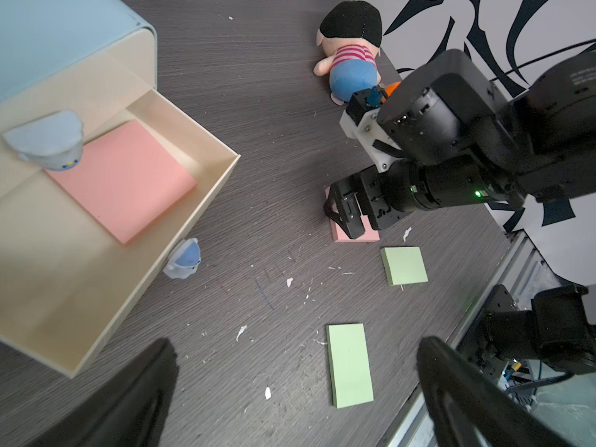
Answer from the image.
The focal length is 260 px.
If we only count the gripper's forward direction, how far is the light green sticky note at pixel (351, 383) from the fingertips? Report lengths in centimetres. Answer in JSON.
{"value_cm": 11.5}
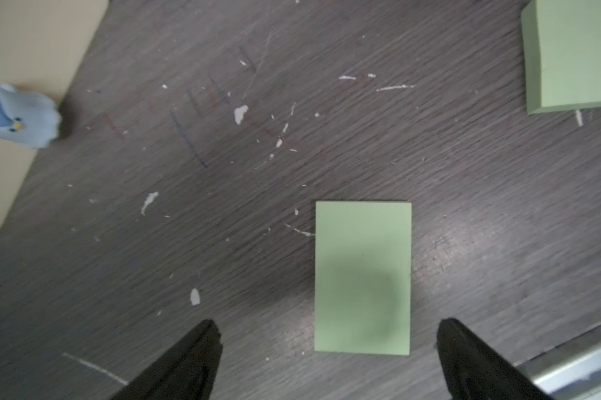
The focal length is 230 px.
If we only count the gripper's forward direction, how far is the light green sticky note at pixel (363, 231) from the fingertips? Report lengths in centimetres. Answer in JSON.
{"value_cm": 4.8}
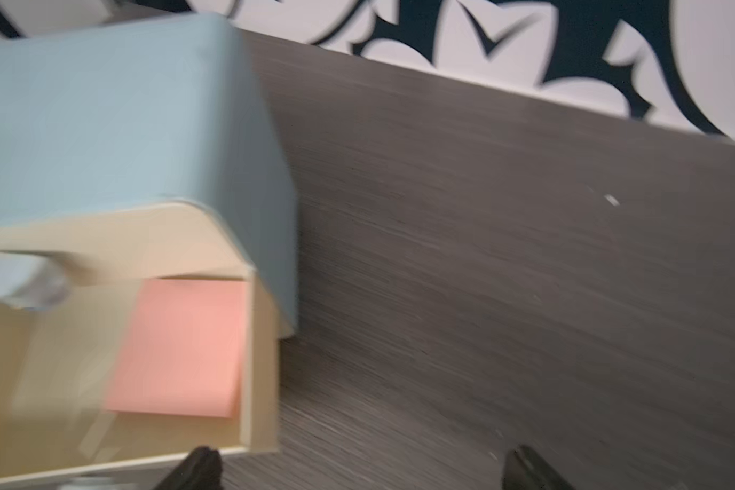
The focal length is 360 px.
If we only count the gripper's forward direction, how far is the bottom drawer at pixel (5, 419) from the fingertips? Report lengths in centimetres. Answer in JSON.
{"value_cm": 7.6}
